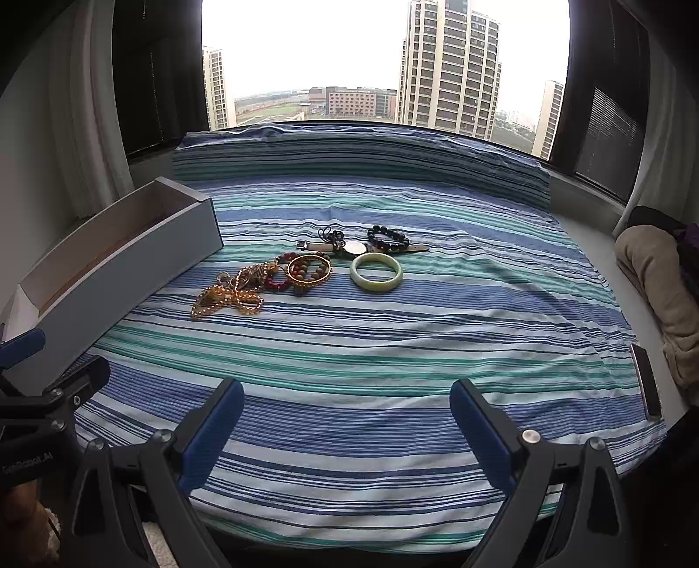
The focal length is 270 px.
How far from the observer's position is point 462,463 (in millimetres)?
206

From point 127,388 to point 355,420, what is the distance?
28.5cm

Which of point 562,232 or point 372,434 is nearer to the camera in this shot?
point 372,434

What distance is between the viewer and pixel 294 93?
661mm

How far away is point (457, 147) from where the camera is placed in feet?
1.985

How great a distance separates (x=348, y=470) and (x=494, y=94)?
1036mm

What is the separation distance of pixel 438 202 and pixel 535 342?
403 mm

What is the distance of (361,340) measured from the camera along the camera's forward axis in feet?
1.016

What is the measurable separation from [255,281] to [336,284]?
11.6 cm

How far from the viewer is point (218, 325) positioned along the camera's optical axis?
1.043 ft

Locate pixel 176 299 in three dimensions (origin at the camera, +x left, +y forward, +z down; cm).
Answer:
(25.4, 34.4, -0.2)

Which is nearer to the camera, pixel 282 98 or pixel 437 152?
pixel 437 152

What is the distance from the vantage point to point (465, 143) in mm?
620

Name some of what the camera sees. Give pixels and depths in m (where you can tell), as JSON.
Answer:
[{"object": "black bead bracelet", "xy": [388, 238]}, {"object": "gold bangle", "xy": [309, 270]}, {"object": "long grey box", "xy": [130, 262], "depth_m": 0.295}, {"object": "pale green bangle", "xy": [376, 270]}, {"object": "phone", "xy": [645, 379]}, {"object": "watch", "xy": [357, 247], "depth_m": 0.422}]

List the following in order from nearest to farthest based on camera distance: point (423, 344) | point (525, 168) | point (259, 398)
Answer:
point (259, 398)
point (423, 344)
point (525, 168)

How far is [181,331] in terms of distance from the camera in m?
0.308

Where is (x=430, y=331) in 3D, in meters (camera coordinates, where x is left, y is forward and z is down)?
(-0.104, 0.319, 0.038)

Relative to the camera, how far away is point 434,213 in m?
0.531
